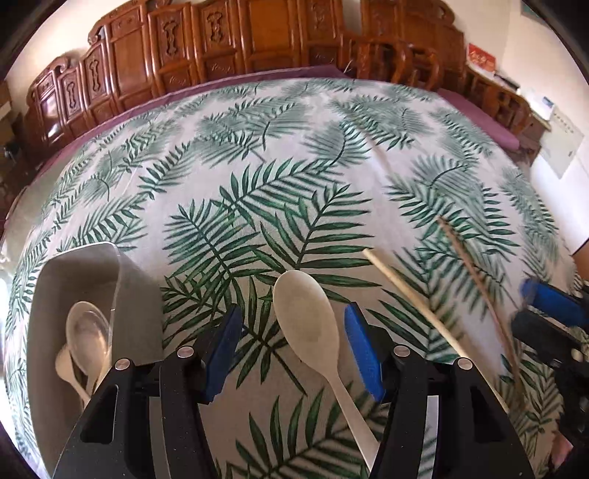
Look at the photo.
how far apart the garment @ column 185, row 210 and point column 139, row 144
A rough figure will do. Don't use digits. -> garment not visible
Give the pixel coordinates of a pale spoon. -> column 308, row 323
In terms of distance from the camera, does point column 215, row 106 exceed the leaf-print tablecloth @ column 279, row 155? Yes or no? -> yes
